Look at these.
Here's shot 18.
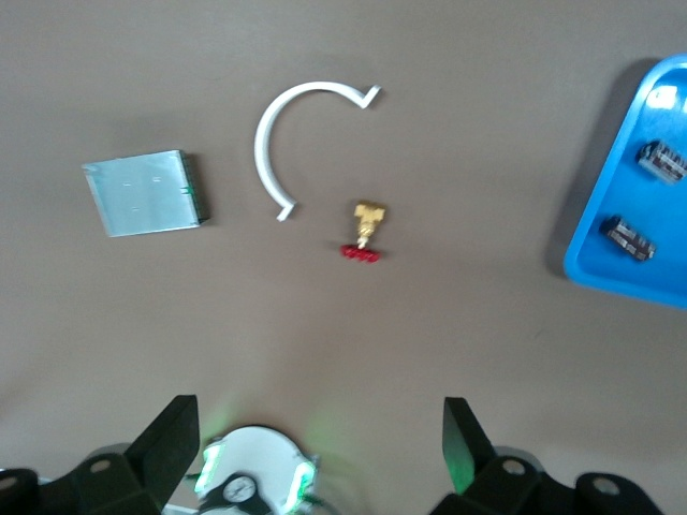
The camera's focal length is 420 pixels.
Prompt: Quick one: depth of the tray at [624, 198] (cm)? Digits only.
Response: 50.0

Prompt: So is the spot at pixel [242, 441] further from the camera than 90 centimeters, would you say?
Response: No

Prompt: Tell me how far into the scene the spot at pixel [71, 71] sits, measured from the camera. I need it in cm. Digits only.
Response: 51.8

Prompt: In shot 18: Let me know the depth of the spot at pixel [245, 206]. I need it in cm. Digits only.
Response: 55.8

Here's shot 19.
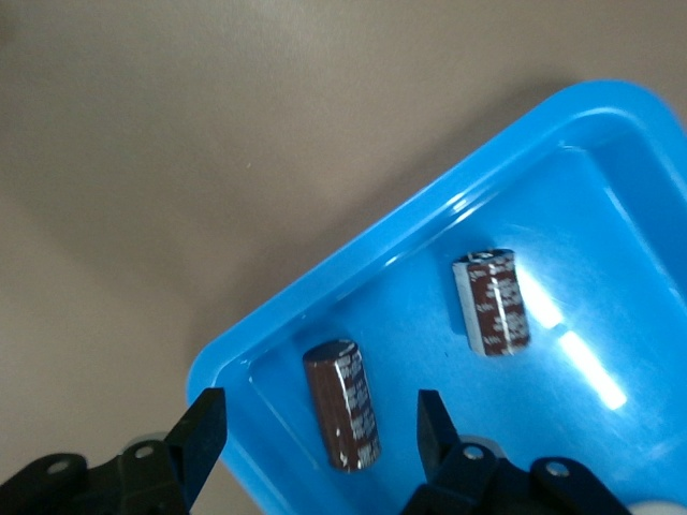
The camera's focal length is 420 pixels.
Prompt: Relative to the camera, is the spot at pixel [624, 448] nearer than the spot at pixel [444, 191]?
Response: No

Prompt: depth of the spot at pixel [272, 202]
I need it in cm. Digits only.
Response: 22.2

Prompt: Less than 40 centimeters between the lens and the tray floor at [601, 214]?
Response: Yes

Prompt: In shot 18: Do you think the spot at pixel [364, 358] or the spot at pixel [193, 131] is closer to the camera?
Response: spot at pixel [193, 131]

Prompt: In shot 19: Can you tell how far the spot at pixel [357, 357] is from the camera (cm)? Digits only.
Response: 21.0

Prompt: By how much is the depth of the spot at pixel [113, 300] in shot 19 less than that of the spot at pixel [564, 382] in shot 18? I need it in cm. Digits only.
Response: 36.5

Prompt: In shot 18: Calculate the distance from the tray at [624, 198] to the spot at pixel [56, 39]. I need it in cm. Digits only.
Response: 71.9

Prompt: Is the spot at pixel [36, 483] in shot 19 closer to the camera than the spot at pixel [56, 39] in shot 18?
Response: Yes

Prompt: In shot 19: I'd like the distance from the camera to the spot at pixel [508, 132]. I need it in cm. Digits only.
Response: 17.6

